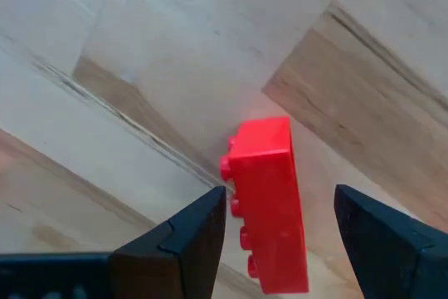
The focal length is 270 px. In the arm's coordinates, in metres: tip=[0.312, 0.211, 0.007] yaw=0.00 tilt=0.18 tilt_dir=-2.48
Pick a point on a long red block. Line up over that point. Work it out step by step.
Long red block: at (268, 213)
Where the gripper would land: (283, 196)
Offset right in the picture ≈ -0.005 m
Offset up in the picture ≈ 0.006 m (measured in the arm's xy plane; from this camera angle, the point appears below the landing spot)
Picture right, in the arm's axes = (cos(yaw), sin(yaw)) = (cos(0.00), sin(0.00)) = (1.000, 0.000)
Picture up, in the arm's axes = (-sin(yaw), cos(yaw)) = (0.000, 1.000)
Move = offset right × picture right + offset up × picture up = -0.005 × (1.000, 0.000) + 0.006 × (0.000, 1.000) = (-0.005, 0.006) m
Goal = tip + move = (0.312, 0.211) + (-0.005, 0.006) = (0.307, 0.217) m
Distance to move = √((-0.005)² + 0.006²) = 0.008 m
Lined up before moving (within 0.02 m)? 0.008 < 0.02, so yes
